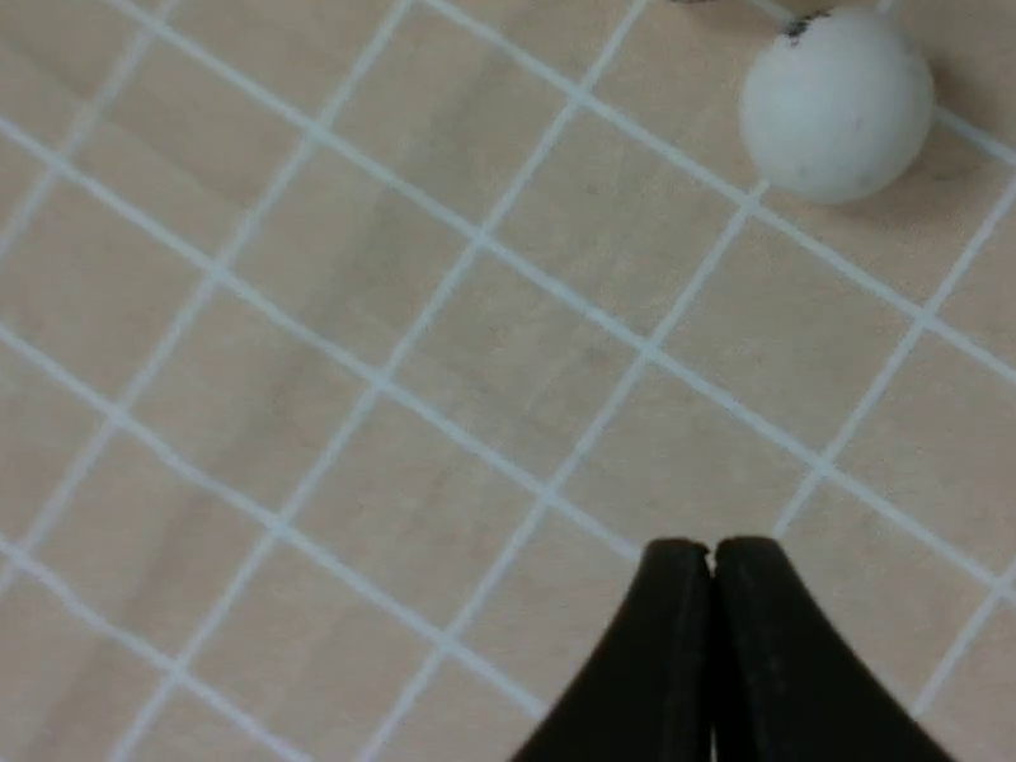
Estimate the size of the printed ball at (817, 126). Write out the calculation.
Physical size: about 3.9 cm
Edge pixels: (767, 177), (906, 38)
Size in pixels = sqrt((906 - 767)^2 + (177 - 38)^2) = 197 px
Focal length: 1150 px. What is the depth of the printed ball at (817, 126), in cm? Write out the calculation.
Distance = focal length * physical size / size in pixels = 1150 * 3.9 / 197 = 22.8 cm
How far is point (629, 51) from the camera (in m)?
0.265
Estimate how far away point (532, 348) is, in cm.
26.4
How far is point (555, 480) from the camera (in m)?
0.262
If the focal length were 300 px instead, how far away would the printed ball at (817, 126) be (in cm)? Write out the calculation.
Distance = focal length * physical size / size in pixels = 300 * 3.9 / 197 = 5.9 cm
